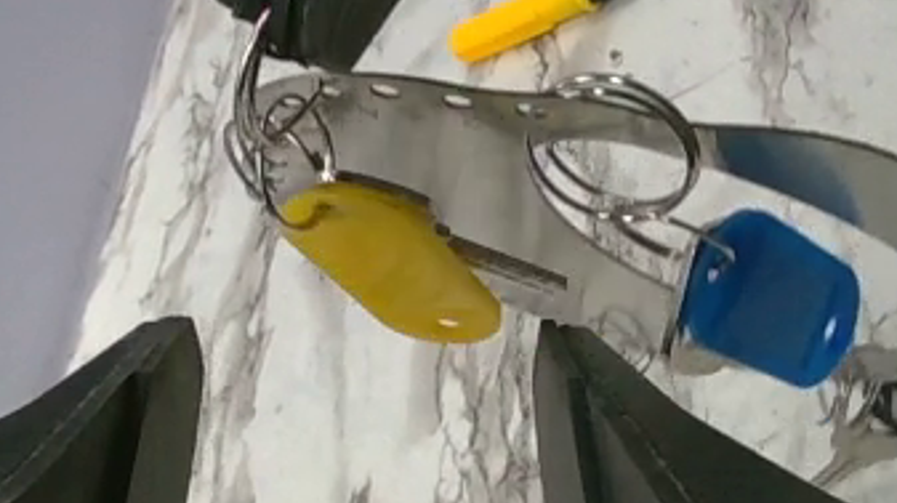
If the camera turned toward the blue key at (773, 299) and badly overshot, from which edge of the view would the blue key at (773, 299) leave, right or left? Answer: left
To approach the blue key at (773, 299) from its side facing away from the gripper, should you come in from the left or right, in the camera's view? Answer: right
